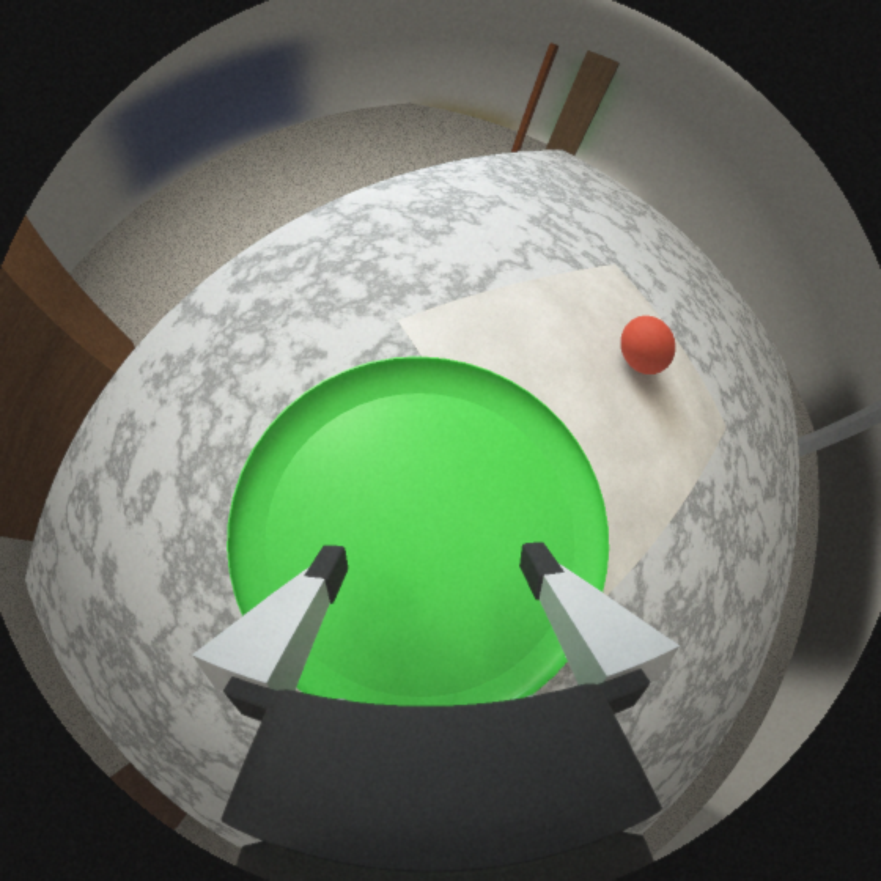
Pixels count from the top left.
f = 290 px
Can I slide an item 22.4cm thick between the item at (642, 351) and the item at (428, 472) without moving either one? no
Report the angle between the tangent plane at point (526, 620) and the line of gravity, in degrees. 90
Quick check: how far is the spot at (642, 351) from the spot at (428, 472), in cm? 20.8
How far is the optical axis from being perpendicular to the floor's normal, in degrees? 71
